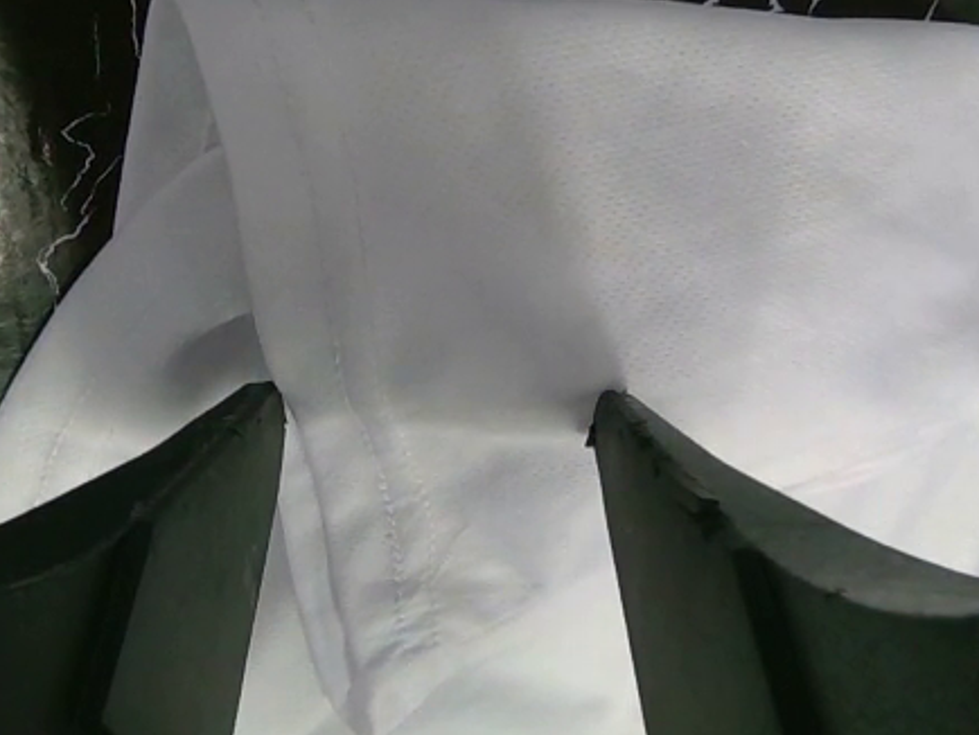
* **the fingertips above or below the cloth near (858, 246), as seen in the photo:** below
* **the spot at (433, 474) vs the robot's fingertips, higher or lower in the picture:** lower
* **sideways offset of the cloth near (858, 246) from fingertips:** 0.073 meters right
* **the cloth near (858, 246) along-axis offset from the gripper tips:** 0.023 meters
